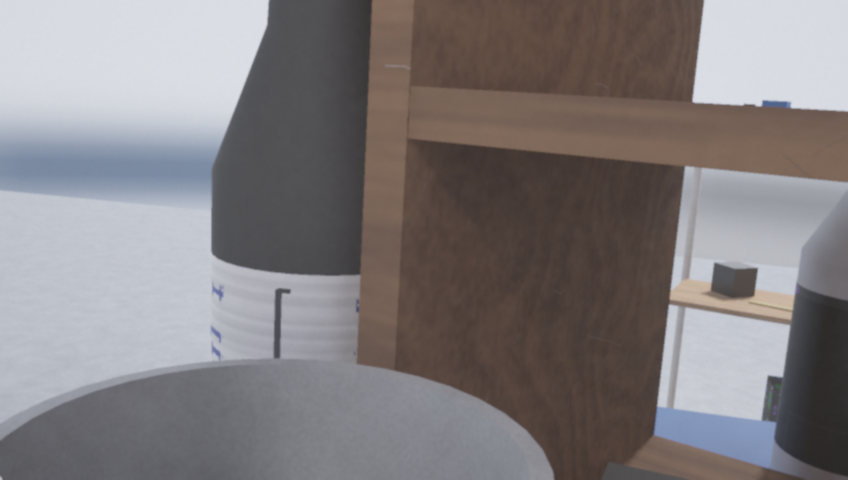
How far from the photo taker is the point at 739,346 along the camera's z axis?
288.6 cm

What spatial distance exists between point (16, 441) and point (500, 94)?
10.8 centimetres

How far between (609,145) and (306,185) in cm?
7.8

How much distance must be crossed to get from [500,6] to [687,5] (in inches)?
5.86

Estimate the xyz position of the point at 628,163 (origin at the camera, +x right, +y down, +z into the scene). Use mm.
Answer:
(75, -28, 297)

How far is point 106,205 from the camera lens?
201.09 inches

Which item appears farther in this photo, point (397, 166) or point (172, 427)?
point (397, 166)

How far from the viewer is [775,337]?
302.6 centimetres

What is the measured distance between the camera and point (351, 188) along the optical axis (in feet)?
0.664

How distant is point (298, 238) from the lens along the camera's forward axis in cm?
20.3

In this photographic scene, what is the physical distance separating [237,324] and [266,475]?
0.076m

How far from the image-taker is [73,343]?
2.515 metres

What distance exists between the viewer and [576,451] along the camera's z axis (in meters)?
0.298

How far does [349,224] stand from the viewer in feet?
0.669

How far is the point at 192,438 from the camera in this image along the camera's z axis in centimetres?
13.7

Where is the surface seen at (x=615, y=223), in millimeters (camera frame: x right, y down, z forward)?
(70, -6, 295)

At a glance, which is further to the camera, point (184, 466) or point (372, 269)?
point (372, 269)

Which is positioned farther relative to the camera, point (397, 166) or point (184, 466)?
point (397, 166)

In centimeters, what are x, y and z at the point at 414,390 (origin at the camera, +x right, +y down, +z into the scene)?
(-0.2, 2.5, 13.6)

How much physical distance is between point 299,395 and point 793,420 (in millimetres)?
282

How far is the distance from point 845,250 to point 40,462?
1.024 feet
